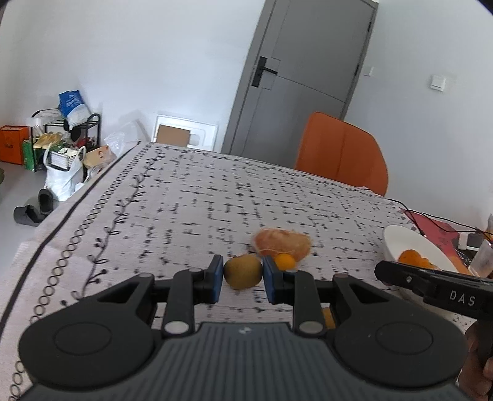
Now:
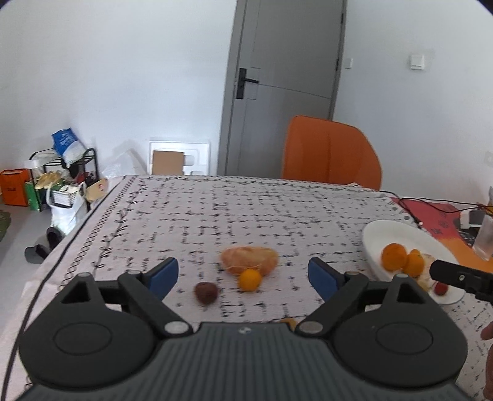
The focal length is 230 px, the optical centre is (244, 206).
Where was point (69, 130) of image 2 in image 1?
[77, 92]
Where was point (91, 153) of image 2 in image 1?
[95, 118]
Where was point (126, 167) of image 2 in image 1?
[129, 137]
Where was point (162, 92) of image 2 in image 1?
[178, 67]
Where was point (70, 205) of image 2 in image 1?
[67, 168]
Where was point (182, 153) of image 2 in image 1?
[188, 132]
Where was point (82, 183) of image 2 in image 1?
[82, 148]
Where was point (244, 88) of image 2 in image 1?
[261, 77]
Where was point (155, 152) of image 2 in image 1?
[161, 126]
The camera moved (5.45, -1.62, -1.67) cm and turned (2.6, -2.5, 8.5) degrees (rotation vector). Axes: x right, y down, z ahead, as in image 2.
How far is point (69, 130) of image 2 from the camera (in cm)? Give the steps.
In image 1: (77, 92)
Lens distortion: too large to triangulate
Estimated depth ≈ 135.4 cm
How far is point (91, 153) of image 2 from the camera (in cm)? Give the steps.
In image 1: (95, 118)
Lens distortion: too large to triangulate
Estimated depth ≈ 147.5 cm
